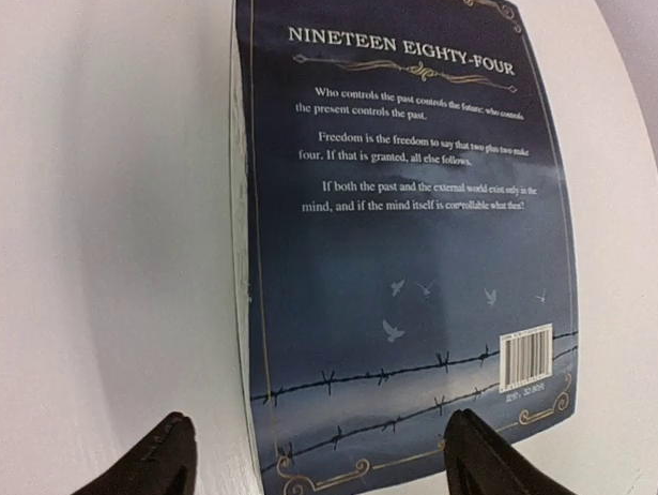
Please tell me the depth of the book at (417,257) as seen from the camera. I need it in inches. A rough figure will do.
5 inches
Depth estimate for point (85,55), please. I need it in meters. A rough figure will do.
0.12 meters
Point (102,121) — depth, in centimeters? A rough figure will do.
12 centimeters
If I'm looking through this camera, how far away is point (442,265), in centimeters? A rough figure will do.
12 centimeters
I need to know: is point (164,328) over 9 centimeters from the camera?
Yes
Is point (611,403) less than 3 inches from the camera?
No
